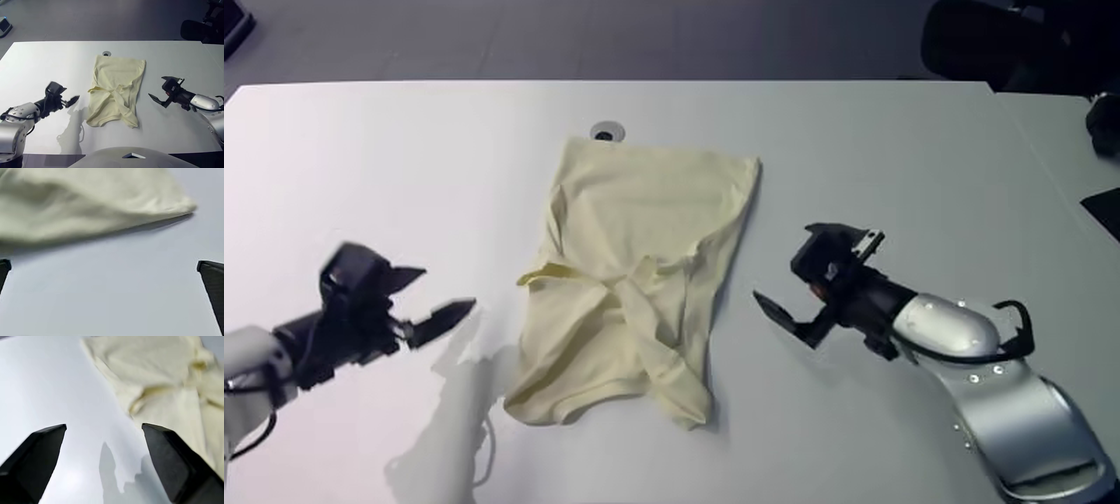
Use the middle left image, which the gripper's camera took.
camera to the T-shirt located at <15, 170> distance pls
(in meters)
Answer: 0.169 meters
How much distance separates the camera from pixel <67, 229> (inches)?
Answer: 7.0 inches
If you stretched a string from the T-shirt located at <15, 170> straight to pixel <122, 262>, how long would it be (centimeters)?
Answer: 12.7 centimeters
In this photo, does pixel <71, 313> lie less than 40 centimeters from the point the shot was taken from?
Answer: yes
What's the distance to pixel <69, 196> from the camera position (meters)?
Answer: 0.194 meters
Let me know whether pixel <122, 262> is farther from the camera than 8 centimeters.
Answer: yes
